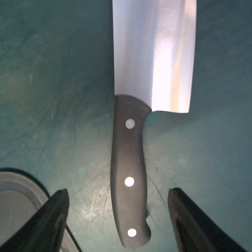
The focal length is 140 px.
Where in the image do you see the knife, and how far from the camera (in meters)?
(128, 165), 0.120 meters

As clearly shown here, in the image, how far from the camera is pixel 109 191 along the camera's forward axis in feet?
0.48

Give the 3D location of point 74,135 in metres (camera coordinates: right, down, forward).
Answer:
(-0.050, 0.008, 0.134)

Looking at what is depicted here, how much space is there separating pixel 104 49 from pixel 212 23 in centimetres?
9.0

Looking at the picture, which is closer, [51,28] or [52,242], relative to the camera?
[52,242]

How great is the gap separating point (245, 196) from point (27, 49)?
24.3 cm

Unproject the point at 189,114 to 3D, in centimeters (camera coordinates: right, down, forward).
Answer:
(5.7, -1.0, 13.3)

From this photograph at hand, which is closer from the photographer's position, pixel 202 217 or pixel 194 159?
pixel 202 217

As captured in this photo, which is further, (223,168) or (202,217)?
(223,168)

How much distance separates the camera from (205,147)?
140 mm

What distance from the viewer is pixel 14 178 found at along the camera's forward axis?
139 mm

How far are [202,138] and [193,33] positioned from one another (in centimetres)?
8.4

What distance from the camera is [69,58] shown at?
119 mm

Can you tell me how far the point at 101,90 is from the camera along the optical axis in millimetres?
126

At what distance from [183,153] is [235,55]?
0.289ft

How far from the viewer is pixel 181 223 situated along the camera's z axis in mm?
86

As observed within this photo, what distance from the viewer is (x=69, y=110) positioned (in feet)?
0.42

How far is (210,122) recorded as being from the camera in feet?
0.44
